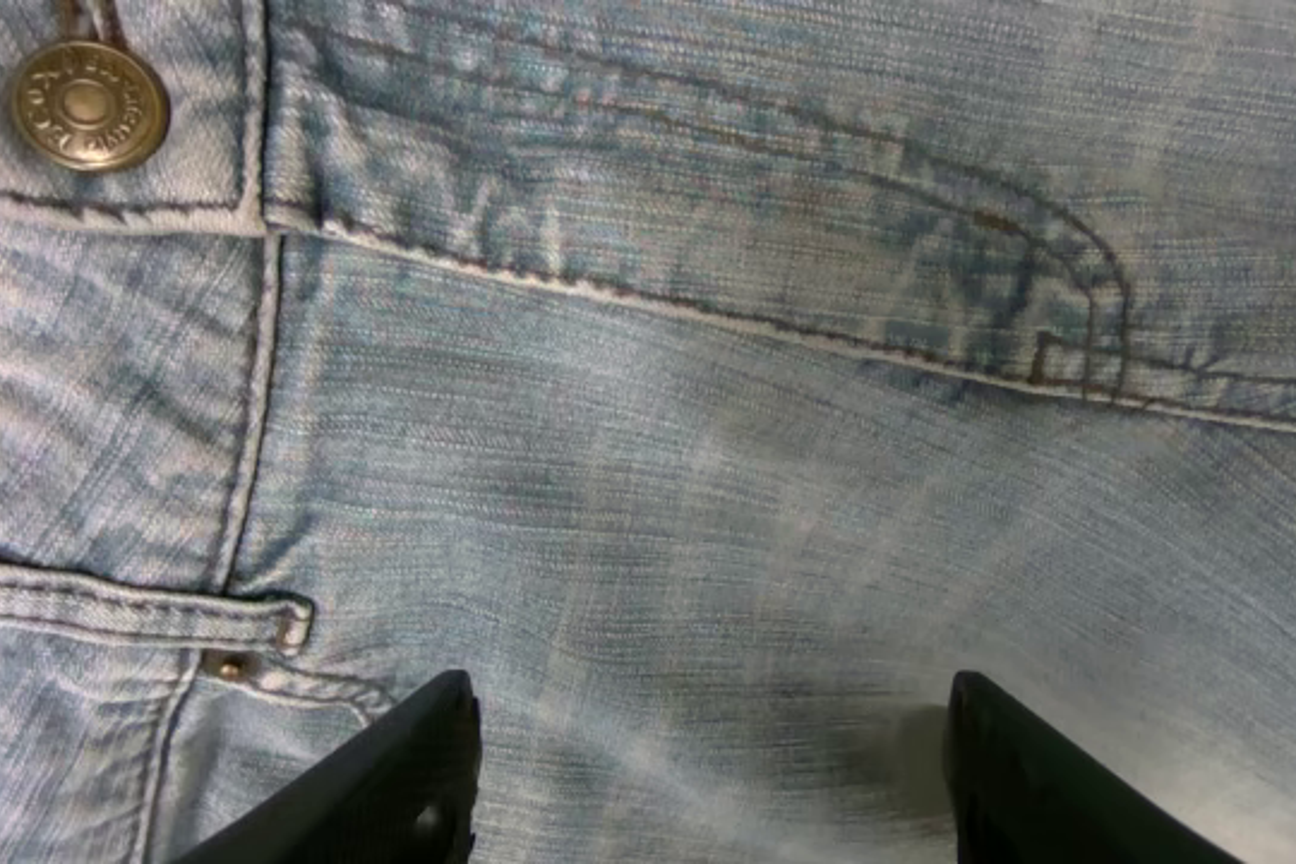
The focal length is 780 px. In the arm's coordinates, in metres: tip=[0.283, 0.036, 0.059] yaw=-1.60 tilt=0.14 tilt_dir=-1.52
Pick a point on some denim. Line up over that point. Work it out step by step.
Denim: pixel (704, 363)
Where the gripper would land: (653, 384)
Error right in the image ≈ 0.013 m
Error up in the image ≈ 0.005 m
Image right, in the arm's axes = (cos(yaw), sin(yaw)) = (cos(-1.60), sin(-1.60)) = (-0.029, -1.000)
Image up, in the arm's axes = (-sin(yaw), cos(yaw)) = (1.000, -0.029)
Move = error right · image right + error up · image up = 0.013 · (-0.029, -1.000) + 0.005 · (1.000, -0.029) = (0.005, -0.013) m
New position = tip + move = (0.283, 0.036) + (0.005, -0.013) = (0.288, 0.023) m
Length of the move = √(0.005² + (-0.013)²) = 0.014 m
Already lined up (within 0.02 m)? 0.014 < 0.02, so yes
